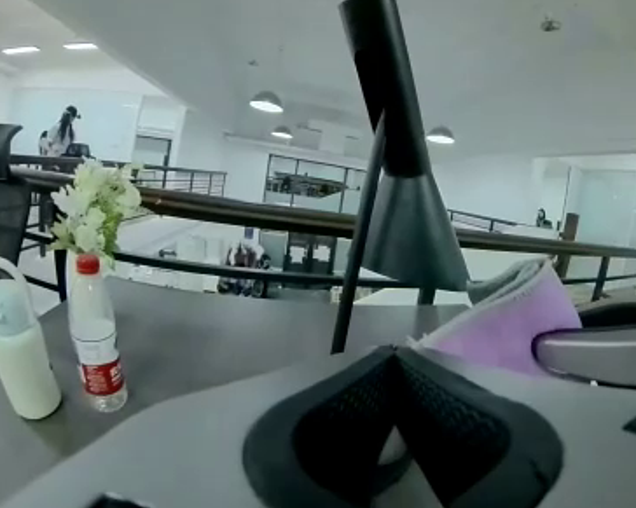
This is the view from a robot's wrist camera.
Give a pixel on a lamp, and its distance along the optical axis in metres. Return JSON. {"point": [392, 144], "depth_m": 0.19}
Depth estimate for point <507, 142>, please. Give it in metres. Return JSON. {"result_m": 3.44}
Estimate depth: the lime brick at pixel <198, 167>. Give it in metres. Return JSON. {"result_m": null}
